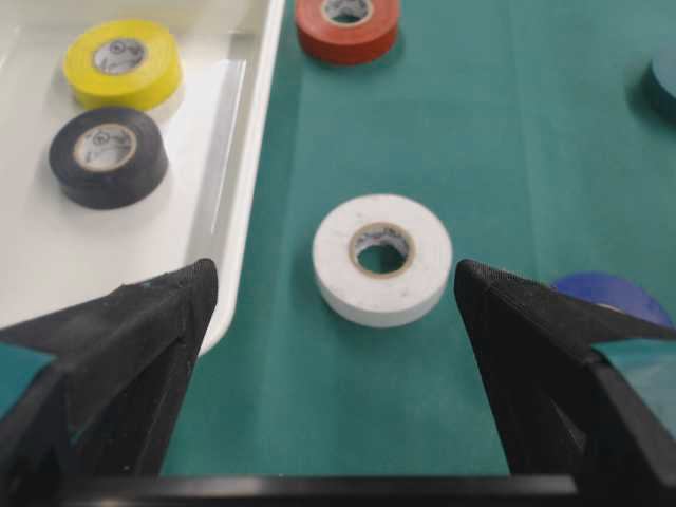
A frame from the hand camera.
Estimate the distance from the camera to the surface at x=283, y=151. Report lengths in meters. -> 0.434 meters
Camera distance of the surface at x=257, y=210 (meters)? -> 0.410 meters
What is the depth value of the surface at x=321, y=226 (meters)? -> 0.381 meters
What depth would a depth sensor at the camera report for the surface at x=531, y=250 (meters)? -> 0.390 meters
